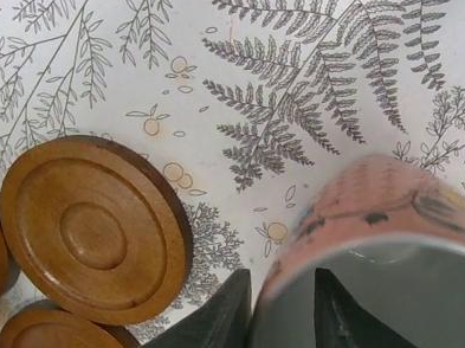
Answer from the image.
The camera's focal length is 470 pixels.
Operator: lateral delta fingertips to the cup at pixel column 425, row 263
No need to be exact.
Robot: About 59 mm to the right, I think.
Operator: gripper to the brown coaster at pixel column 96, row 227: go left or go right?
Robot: Left, I think.
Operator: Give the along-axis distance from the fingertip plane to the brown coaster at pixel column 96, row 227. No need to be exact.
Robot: That'd be 76 mm.
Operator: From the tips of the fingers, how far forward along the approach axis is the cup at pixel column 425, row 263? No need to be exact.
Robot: Around 31 mm forward.
